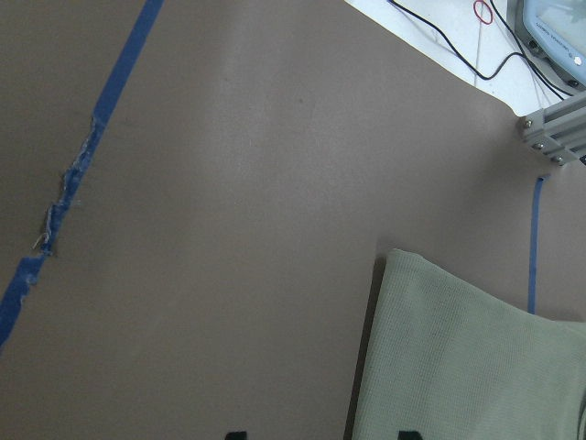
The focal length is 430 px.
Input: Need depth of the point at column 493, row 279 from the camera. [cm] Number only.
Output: 38.7
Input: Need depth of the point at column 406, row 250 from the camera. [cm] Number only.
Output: 34.7
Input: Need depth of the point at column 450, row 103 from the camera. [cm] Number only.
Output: 41.0
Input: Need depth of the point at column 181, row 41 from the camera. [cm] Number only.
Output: 29.3
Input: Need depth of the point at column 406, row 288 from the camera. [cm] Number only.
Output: 33.3
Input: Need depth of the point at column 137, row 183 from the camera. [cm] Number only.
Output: 25.9
